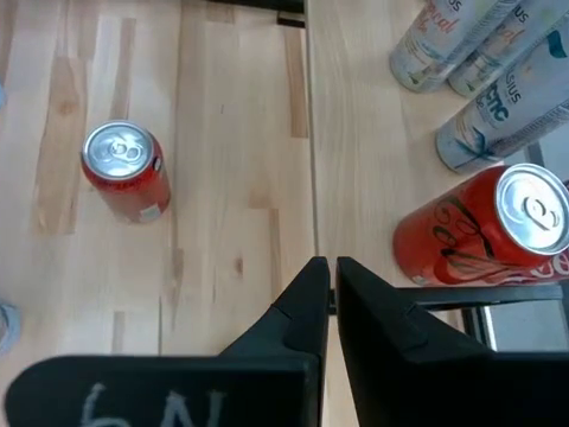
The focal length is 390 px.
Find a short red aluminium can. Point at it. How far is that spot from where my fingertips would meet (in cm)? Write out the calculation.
Where the fingertips would meet: pixel (339, 275), depth ≈ 10.9 cm
Short red aluminium can: pixel (121, 153), depth ≈ 31.5 cm
Forward = object depth − fingertip depth = 31.5 − 10.9 = 20.6 cm
Right of the fingertips ≈ -15.9 cm
Down from the fingertips ≈ -6.4 cm
Distance = √(forward² + right² + down²) = √(20.6² + (-15.9)² + (-6.4)²) = 26.8 cm
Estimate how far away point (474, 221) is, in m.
0.222
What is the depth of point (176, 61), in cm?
48.7
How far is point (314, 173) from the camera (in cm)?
32.7
